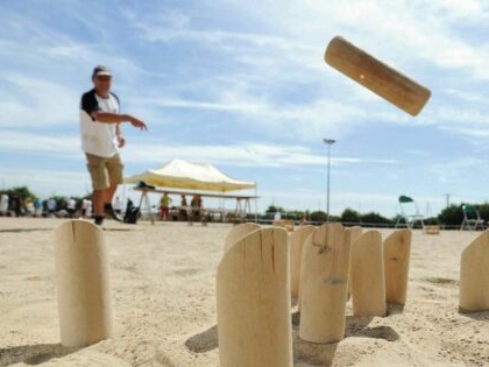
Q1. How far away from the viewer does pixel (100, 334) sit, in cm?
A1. 100.4 cm.

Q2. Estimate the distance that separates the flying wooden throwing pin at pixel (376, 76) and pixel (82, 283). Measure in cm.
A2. 65.8 cm.

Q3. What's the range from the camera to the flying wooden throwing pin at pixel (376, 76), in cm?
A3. 94.7 cm.

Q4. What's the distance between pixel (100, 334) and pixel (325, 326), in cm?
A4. 42.4 cm.

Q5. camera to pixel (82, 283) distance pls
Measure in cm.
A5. 98.7 cm.

